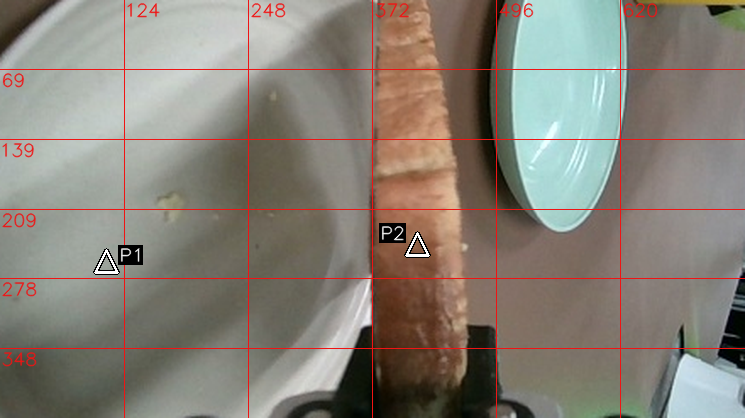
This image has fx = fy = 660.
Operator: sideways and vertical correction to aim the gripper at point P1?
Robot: 94 millimeters left and 18 millimeters up should do it.
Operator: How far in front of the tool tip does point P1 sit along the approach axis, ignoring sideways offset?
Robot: 25 millimeters ahead.
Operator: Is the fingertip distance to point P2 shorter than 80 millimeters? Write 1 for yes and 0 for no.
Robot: 1
